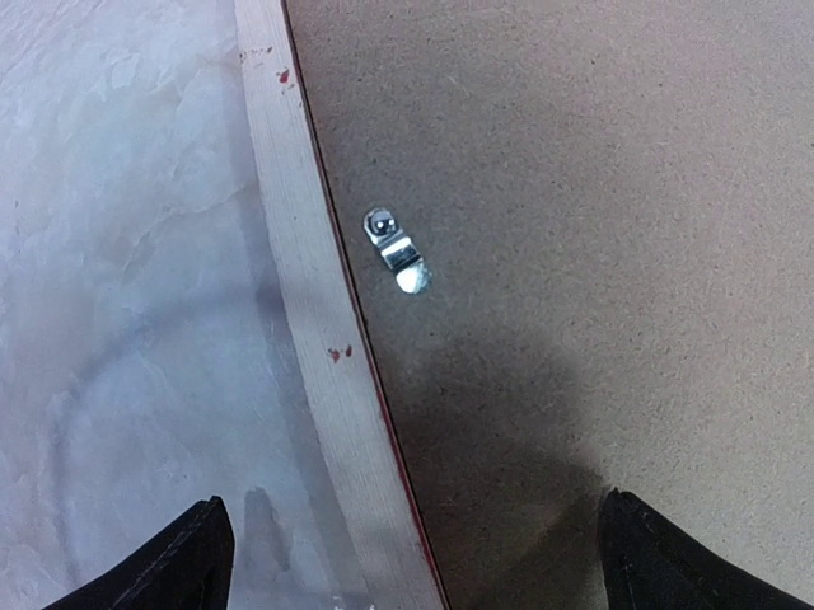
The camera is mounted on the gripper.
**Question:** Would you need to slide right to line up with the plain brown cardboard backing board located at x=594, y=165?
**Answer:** Yep.

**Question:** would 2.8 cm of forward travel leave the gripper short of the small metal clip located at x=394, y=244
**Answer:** Yep.

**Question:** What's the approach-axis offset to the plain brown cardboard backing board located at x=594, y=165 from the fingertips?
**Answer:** 4.9 cm.

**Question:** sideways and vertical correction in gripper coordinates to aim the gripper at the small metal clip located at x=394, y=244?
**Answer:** Left: 0.4 cm, up: 5.3 cm.

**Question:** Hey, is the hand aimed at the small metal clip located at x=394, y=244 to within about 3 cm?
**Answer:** Nope.

